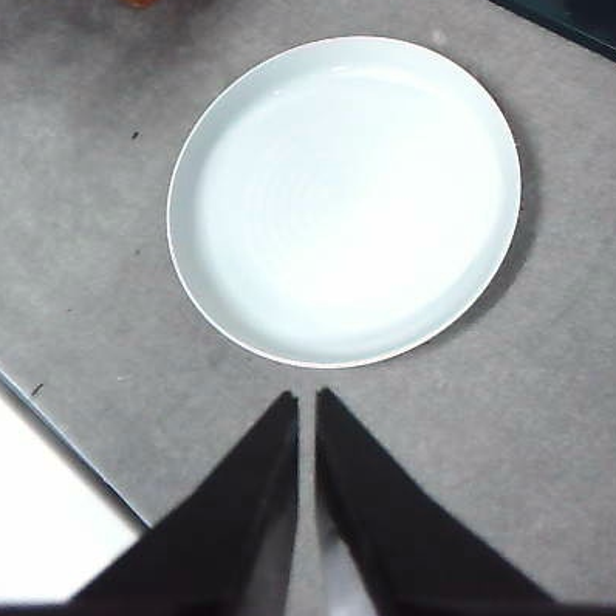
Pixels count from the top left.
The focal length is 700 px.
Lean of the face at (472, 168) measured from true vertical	81 degrees
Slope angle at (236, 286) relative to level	13 degrees
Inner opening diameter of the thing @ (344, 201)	176 millimeters
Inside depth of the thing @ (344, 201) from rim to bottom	13 millimeters
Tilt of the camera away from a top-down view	21 degrees
